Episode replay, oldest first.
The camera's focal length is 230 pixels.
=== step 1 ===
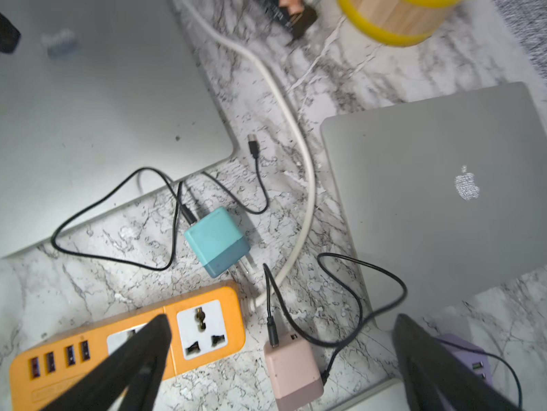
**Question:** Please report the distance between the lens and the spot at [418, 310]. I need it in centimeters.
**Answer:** 23.1

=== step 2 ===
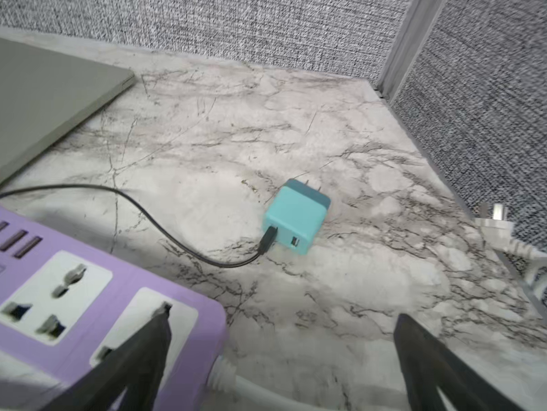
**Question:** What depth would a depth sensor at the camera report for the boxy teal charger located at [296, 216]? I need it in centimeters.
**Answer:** 17.5

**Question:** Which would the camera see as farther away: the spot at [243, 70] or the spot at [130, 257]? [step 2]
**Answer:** spot at [243, 70]

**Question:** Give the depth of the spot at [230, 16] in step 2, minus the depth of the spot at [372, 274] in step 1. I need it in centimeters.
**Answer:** 14.5

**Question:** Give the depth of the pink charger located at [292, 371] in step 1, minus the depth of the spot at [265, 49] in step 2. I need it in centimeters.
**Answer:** -21.5

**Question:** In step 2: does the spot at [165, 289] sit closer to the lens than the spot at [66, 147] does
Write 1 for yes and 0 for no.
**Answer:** 1

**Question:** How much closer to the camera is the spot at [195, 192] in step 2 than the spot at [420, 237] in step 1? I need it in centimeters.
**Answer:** 3.8

